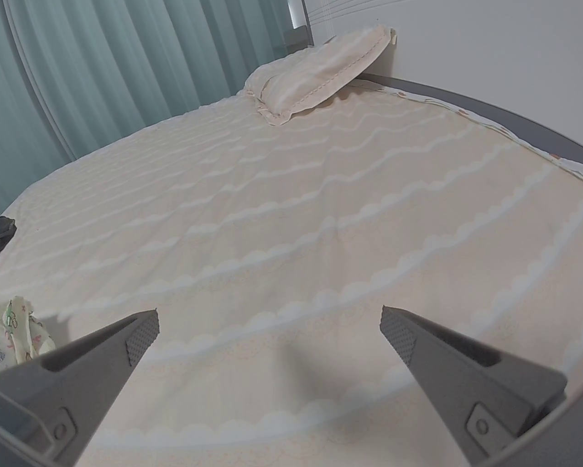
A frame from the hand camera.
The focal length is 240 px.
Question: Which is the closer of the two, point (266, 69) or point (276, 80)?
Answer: point (276, 80)

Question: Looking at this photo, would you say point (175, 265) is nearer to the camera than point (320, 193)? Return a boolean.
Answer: True

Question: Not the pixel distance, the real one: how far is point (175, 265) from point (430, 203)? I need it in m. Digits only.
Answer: 0.302

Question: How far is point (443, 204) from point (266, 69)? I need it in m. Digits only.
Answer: 0.948

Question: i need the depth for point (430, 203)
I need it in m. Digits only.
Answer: 0.247

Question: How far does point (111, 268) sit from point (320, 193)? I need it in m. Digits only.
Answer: 0.307

